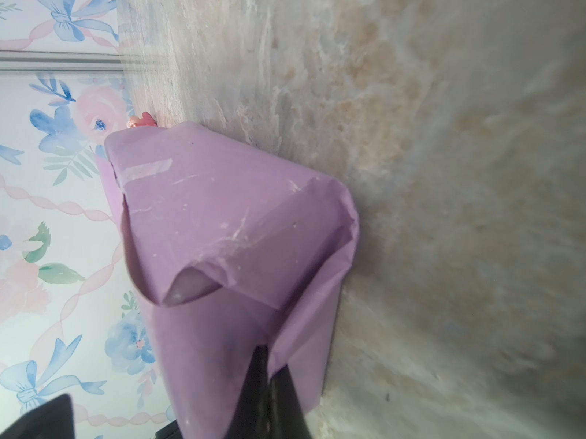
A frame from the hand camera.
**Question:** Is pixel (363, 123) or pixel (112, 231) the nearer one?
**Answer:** Weighing pixel (363, 123) against pixel (112, 231) for camera distance, the nearer is pixel (363, 123).

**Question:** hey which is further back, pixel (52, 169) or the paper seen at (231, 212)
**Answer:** Of pixel (52, 169) and the paper seen at (231, 212), the more remote from the camera is pixel (52, 169).

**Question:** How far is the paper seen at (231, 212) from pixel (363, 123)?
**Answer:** The segment joining the paper seen at (231, 212) and pixel (363, 123) has a length of 5.6 cm.

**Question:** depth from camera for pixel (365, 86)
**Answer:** The estimated depth of pixel (365, 86) from the camera is 8.8 cm.

